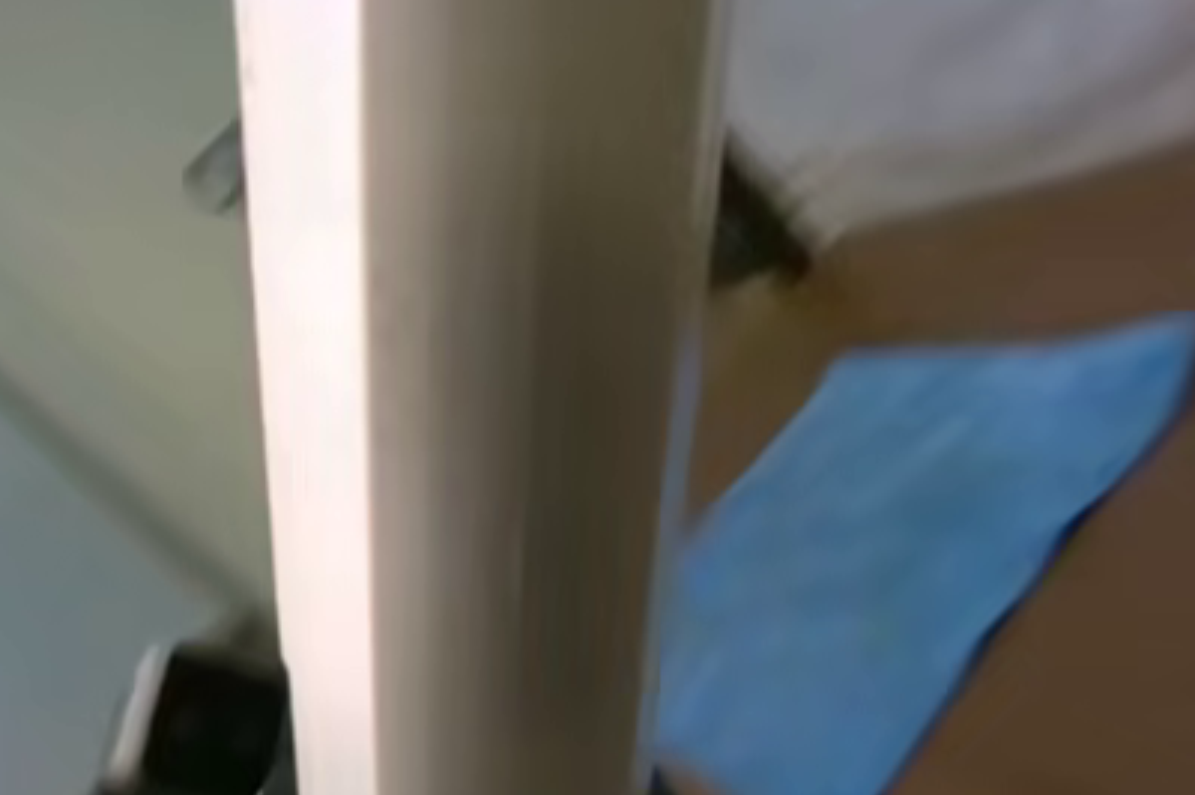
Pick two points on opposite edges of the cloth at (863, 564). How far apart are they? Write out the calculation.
Real size ≈ 30.4 cm
Edge pixels: (701, 775), (1034, 344)
Size in pixels = √((1034 − 701)² + (775 − 344)²) = 545 px
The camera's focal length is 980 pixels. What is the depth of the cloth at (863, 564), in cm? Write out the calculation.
Distance = focal length × real size ÷ size in pixels = 980 × 30.4 ÷ 545 = 54.7 cm
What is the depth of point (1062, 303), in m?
0.560
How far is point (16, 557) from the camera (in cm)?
135.0
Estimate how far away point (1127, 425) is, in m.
0.445
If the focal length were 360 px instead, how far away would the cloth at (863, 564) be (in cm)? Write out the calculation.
Distance = focal length × real size ÷ size in pixels = 360 × 30.4 ÷ 545 = 20.1 cm
